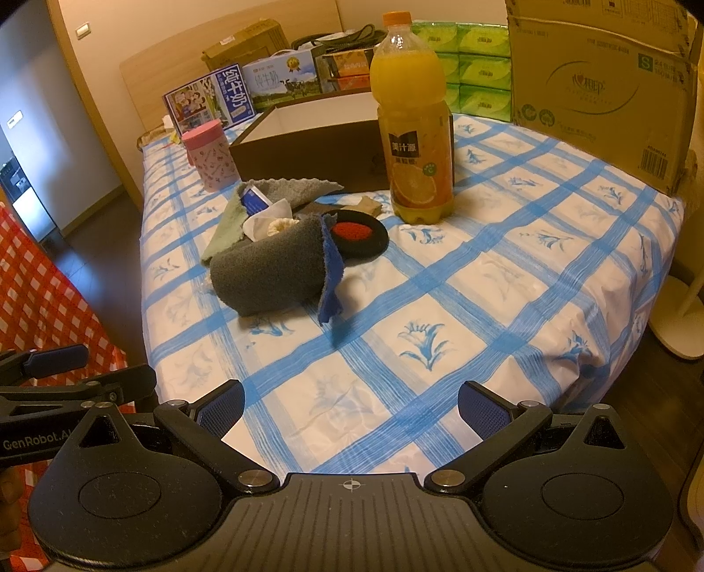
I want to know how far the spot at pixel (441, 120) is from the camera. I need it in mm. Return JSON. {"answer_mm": 326}
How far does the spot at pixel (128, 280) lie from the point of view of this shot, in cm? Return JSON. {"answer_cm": 148.9}
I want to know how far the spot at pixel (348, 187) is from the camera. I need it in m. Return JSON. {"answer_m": 0.494}
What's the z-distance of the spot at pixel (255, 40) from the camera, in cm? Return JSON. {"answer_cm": 122.8}
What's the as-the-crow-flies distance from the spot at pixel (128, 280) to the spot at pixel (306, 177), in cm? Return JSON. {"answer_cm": 152.1}
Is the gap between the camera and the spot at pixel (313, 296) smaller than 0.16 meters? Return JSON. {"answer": false}
